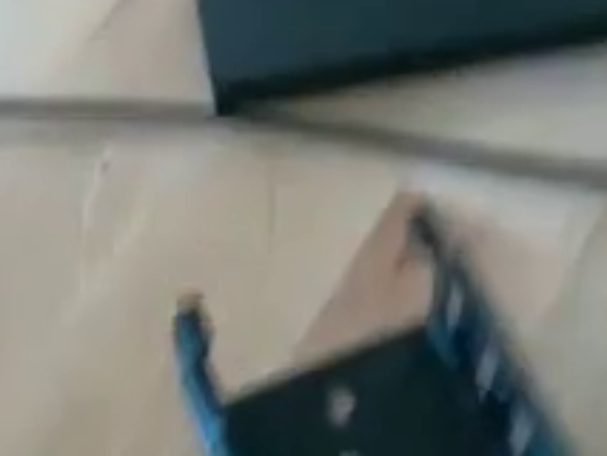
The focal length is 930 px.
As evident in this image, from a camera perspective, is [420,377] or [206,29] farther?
[206,29]

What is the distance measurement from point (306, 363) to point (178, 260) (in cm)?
3.9

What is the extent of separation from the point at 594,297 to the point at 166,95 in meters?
0.114

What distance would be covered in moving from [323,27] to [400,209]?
5.2cm

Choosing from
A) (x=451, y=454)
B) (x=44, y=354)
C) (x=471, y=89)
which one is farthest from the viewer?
(x=471, y=89)

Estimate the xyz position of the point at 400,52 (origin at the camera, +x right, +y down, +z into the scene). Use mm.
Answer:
(24, -42, 228)

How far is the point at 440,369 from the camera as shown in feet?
0.628

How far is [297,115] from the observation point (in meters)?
0.229

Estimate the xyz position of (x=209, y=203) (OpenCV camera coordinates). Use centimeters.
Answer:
(-2.1, -0.5, 21.9)

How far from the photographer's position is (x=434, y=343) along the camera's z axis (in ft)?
0.637

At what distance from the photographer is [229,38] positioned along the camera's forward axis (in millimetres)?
235

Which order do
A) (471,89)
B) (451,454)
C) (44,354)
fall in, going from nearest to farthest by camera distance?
(451,454)
(44,354)
(471,89)

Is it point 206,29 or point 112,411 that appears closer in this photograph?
point 112,411

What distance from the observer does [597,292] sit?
0.196 meters

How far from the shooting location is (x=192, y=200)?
0.723 feet

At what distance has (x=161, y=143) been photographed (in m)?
0.229

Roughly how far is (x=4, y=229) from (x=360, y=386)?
0.298 ft

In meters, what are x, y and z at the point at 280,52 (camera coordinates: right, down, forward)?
(-0.004, -0.042, 0.231)

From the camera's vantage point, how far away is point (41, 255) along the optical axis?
0.218 metres

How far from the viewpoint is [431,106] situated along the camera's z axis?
225mm

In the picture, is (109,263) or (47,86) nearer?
(109,263)

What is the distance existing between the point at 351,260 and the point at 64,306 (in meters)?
0.064

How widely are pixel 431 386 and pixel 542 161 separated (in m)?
0.062
